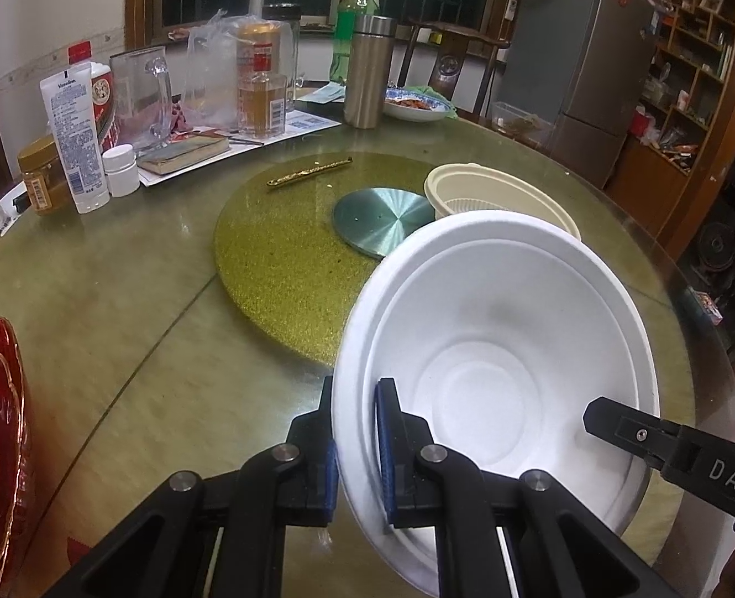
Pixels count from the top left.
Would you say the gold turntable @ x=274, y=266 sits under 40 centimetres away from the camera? Yes
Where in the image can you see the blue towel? Not in view
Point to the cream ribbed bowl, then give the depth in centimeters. x=495, y=195, 32.1 centimetres
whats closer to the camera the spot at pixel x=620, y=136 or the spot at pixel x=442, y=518 The spot at pixel x=442, y=518
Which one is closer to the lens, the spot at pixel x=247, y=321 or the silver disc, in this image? The spot at pixel x=247, y=321
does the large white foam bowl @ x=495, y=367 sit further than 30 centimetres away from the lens No
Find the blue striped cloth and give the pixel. Blue striped cloth not found
